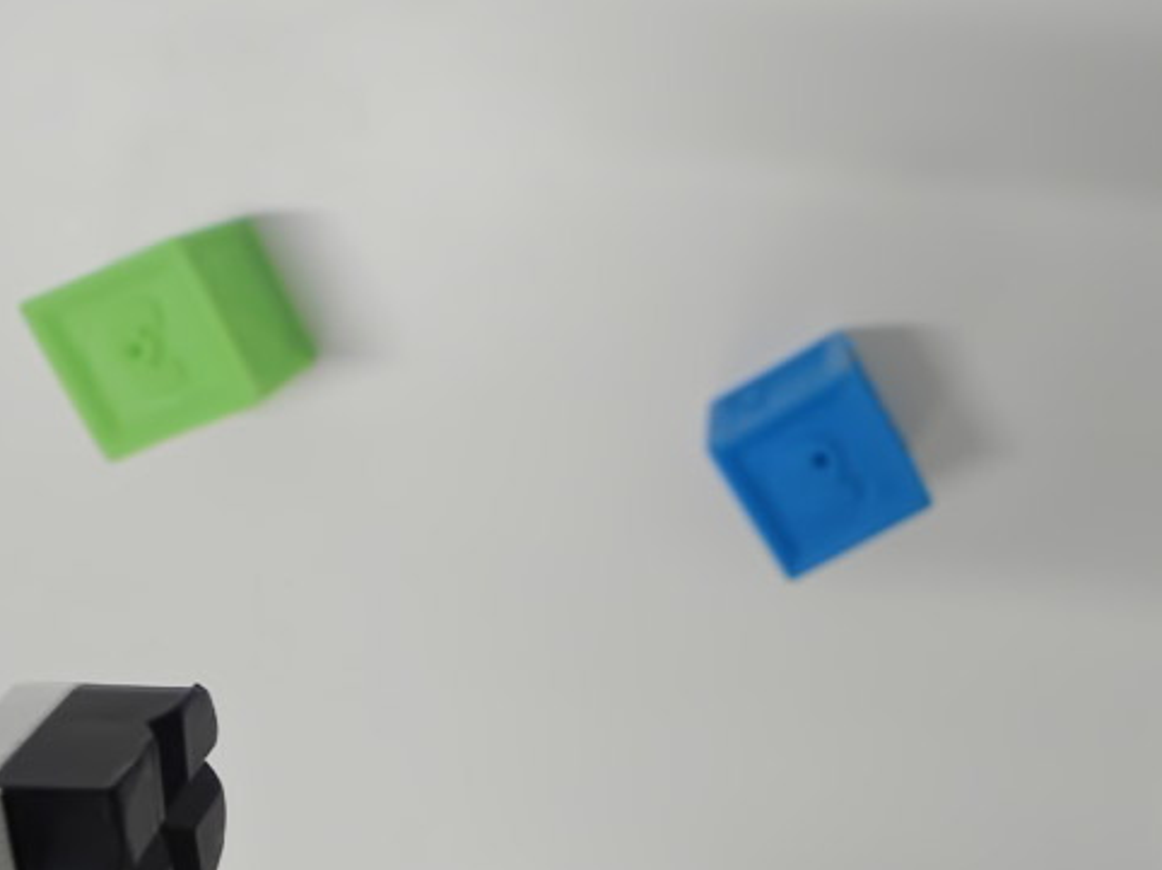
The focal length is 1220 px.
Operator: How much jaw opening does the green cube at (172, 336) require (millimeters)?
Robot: Around 54 mm
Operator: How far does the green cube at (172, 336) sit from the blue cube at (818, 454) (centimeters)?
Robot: Around 20.2 cm
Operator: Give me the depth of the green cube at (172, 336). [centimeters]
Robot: Around 37.6 cm
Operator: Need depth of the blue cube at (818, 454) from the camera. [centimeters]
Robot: Around 38.6 cm
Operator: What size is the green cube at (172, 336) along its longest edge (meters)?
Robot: Around 0.076 m
